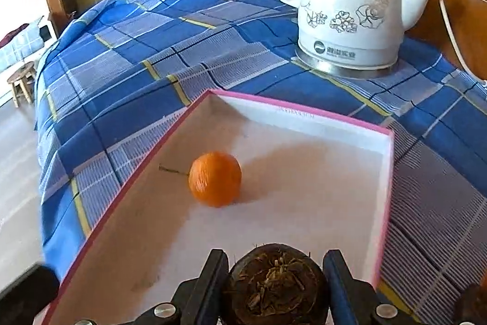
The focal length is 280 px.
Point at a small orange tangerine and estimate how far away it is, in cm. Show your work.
Location: (215, 179)
Edges: (214, 150), (214, 207)
Size in the image = 207 - 150 = 57 px
Real size: about 4.1 cm
Distance from the camera = focal length * real size / size in the image = 280 * 4.1 / 57 = 20.1 cm
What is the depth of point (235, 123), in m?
0.281
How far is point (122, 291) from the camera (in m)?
0.174
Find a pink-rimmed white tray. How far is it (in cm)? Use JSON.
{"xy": [387, 181], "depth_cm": 19.9}
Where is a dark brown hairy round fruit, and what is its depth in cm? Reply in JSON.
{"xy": [275, 301], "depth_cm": 9.8}
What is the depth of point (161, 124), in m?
0.293
